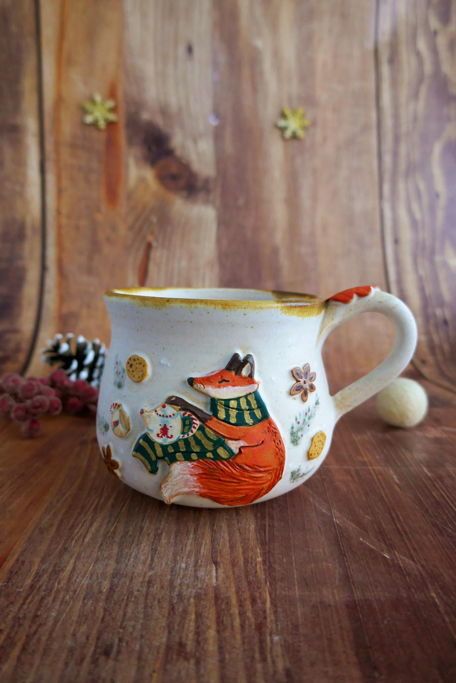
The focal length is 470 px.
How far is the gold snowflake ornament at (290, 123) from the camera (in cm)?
46.5
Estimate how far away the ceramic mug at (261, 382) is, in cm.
20.6
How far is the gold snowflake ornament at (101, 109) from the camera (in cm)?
46.5
